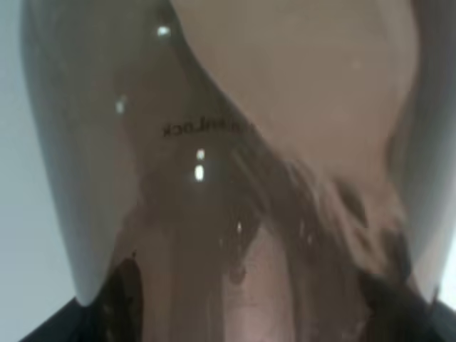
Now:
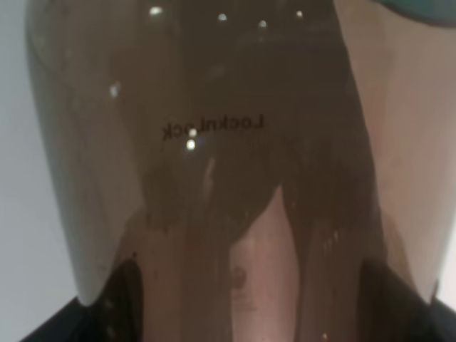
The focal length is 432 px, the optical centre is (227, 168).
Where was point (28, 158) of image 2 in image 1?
out of view
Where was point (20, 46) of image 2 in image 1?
out of view
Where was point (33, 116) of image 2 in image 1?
out of view
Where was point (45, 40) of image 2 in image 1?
out of view
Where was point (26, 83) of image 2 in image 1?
out of view
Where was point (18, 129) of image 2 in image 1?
out of view
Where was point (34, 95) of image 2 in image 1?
out of view
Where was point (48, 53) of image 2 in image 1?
out of view
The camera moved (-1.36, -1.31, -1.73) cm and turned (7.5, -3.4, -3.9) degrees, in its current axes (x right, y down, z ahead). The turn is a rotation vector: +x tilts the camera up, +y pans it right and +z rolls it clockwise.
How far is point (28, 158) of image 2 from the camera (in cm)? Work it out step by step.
Same point in image 1: out of view, so can't triangulate
Depth ≈ 28.0 cm
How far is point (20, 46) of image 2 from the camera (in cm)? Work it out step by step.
Same point in image 1: out of view, so can't triangulate
Depth ≈ 27.8 cm
